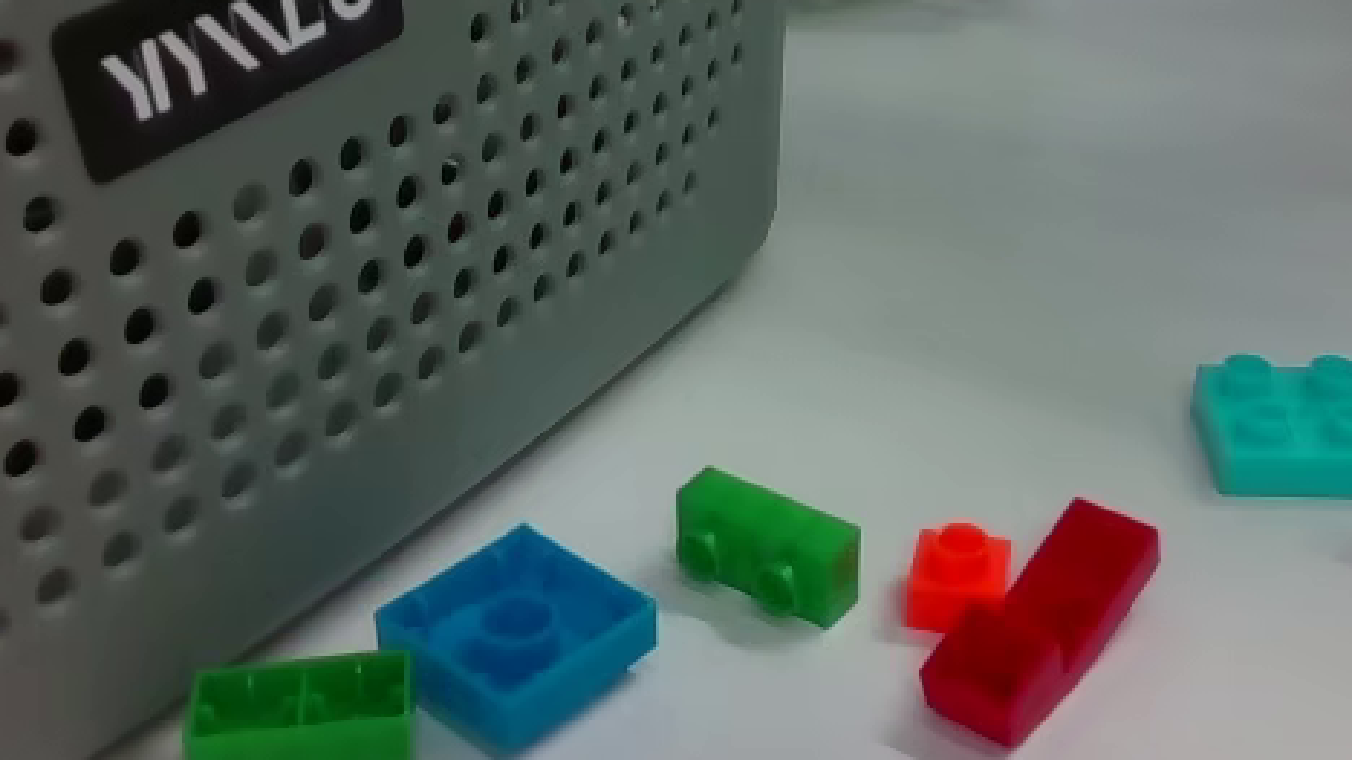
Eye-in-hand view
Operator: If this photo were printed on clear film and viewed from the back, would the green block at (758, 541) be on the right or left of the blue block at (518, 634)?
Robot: left
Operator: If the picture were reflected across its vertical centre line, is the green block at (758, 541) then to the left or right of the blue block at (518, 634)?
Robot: left
